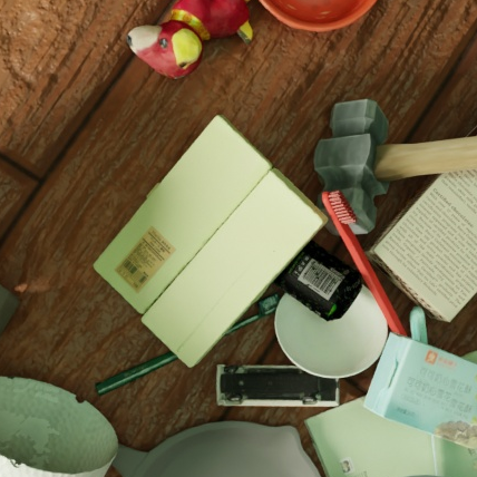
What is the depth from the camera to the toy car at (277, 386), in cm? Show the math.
Edge pixels: (215, 385), (339, 386)
Real span across the view ≈ 11.4 cm
Apparent span = √((339 − 215)² + (386 − 385)²) = 124 px
Focal length ≈ 1020 px
Depth = focal length × real span ÷ apparent span = 1020 × 11.4 ÷ 124 = 93.8 cm
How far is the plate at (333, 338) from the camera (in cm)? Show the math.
Edge pixels: (274, 331), (389, 331)
Real span across the view ≈ 10.6 cm
Apparent span = 389 − 274 = 115 px
Depth = focal length × real span ÷ apparent span = 1020 × 10.6 ÷ 115 = 94.0 cm
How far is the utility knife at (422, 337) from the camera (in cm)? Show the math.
Edge pixels: (415, 306), (439, 474)
Real span across the view ≈ 16.0 cm
Apparent span = √((439 − 415)² + (474 − 306)²) = 170 px
Depth = focal length × real span ÷ apparent span = 1020 × 16.0 ÷ 170 = 96.0 cm
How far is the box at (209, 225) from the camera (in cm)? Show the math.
Edge pixels: (280, 172), (141, 322)
Real span across the view ≈ 17.9 cm
Apparent span = √((280 − 141)² + (322 − 172)²) = 205 px
Depth = focal length × real span ÷ apparent span = 1020 × 17.9 ÷ 205 = 89.1 cm
